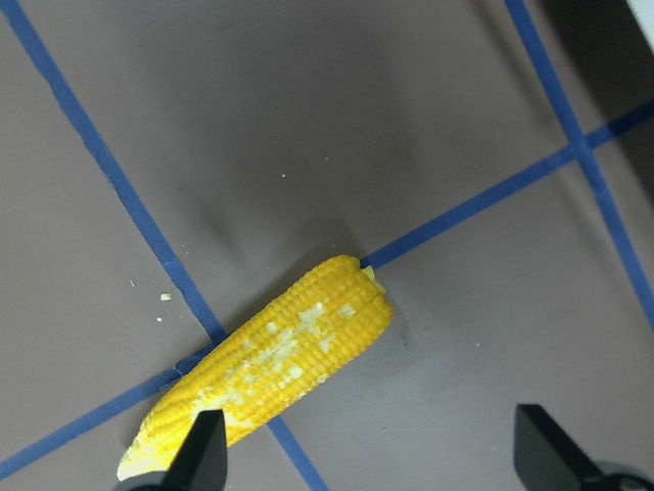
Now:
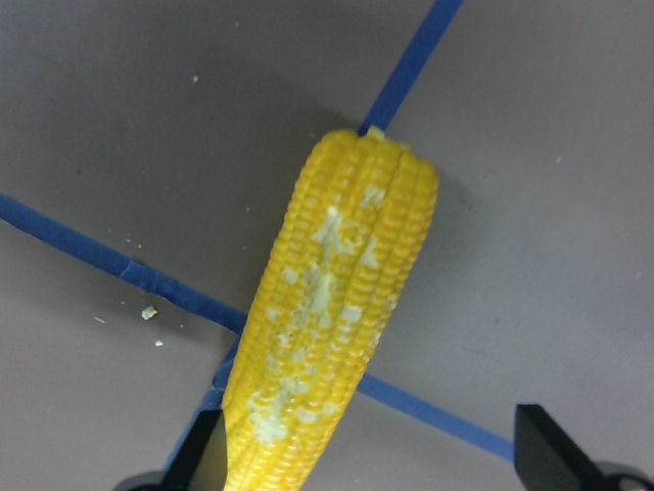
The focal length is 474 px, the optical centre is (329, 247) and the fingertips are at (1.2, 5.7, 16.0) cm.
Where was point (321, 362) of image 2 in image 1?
[260, 391]
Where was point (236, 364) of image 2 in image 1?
[204, 362]
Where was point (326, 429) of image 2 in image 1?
[236, 435]
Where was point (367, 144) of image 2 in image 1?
[361, 278]
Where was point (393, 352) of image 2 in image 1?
[306, 411]
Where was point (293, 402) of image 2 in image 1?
[228, 407]
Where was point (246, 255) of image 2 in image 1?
[248, 295]
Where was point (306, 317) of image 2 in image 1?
[267, 358]
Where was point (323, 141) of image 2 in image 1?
[337, 259]
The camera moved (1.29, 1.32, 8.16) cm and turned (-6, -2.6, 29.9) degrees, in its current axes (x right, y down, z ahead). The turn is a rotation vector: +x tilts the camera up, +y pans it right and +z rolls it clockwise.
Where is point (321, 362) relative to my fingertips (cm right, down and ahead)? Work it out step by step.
Same point in image 1: (260, 391)
Lens distortion: small
Without the rotation = (260, 391) rotated by (6, 2.6, -29.9) degrees = (348, 349)
Shift in x = 348 - 321 = 27 px
Pixels from centre = 348 - 329 = 19 px
Depth = (focal length · move right - pixels from centre · move ahead) / shift = (474 · 1.29 - 19 · 8.16) / 27 = (611.46 - 155.04) / 27 = 456.42 / 27 = 16.9 cm
Right of the camera = (x - centre x) · depth / focal length = (321 - 329) · 16.9 / 474 = -0.3 cm
Down from the camera = (y - centre y) · depth / focal length = (362 - 247) · 16.9 / 474 = 4.1 cm
Offset = (right, down, depth) - fingertips = (-0.3, 4.1, 16.9) - (1.2, 5.7, 16.0) = (-1.5, -1.6, 0.9) cm
Between the fingers? maybe
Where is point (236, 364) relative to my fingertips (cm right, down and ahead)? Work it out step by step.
Same point in image 1: (204, 362)
Lens distortion: small
Without the rotation = (204, 362) rotated by (6, 2.6, -29.9) degrees = (287, 352)
Shift in x = 287 - 236 = 51 px
Pixels from centre = 287 - 329 = -42 px
Depth = (focal length · move right - pixels from centre · move ahead) / shift = (474 · 1.29 - (-42) · 8.16) / 51 = (611.46 - (-342.72)) / 51 = 954.18 / 51 = 18.7 cm
Right of the camera = (x - centre x) · depth / focal length = (236 - 329) · 18.7 / 474 = -3.7 cm
Down from the camera = (y - centre y) · depth / focal length = (364 - 247) · 18.7 / 474 = 4.6 cm
Offset = (right, down, depth) - fingertips = (-3.7, 4.6, 18.7) - (1.2, 5.7, 16.0) = (-4.9, -1.1, 2.7) cm
Between the fingers? no
